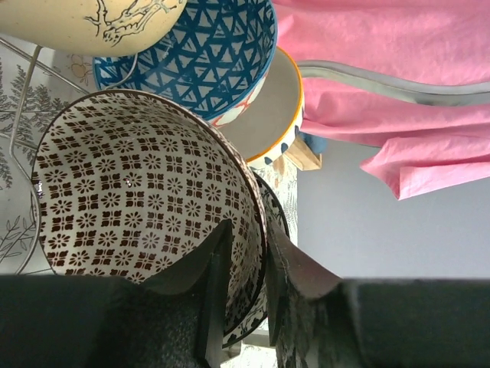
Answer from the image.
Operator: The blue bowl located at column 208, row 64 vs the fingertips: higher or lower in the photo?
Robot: In the photo, the blue bowl located at column 208, row 64 appears higher than the fingertips.
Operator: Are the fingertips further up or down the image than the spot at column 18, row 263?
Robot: In the image, the fingertips appear further up.
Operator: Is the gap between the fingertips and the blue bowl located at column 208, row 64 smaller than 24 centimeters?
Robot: yes
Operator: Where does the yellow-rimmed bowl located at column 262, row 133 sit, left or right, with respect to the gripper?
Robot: Pretty sure it's right.
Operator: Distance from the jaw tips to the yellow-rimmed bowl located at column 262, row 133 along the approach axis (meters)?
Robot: The yellow-rimmed bowl located at column 262, row 133: 0.089 meters.
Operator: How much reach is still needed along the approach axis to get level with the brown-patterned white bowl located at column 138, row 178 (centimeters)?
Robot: 3.5 centimeters.
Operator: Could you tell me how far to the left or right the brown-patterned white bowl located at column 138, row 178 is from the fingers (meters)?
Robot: Close to 0.063 meters left.
